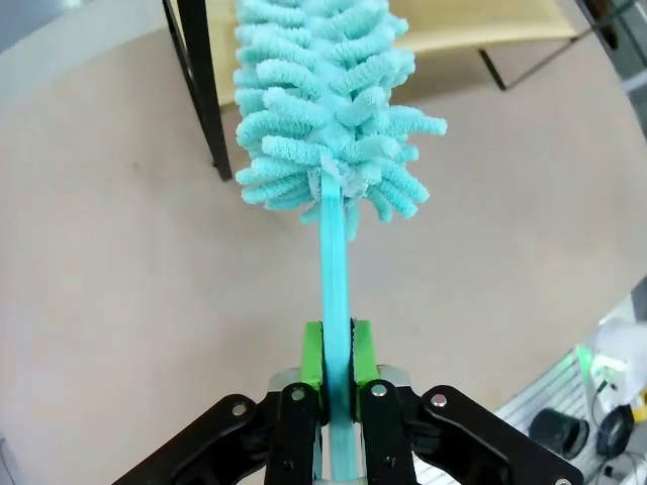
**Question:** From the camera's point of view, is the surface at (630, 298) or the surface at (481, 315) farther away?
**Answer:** the surface at (630, 298)

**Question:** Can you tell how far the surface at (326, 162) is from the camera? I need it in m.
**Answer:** 0.117 m

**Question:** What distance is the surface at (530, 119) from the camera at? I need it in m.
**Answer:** 0.463 m

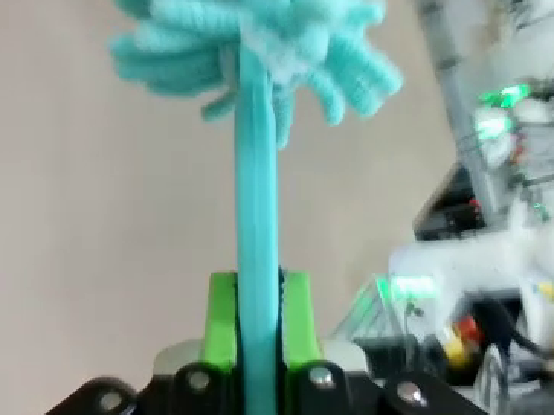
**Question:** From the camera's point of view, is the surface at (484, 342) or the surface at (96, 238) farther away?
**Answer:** the surface at (484, 342)

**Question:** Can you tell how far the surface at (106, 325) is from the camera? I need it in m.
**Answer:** 0.354 m

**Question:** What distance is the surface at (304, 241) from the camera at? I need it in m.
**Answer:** 0.571 m

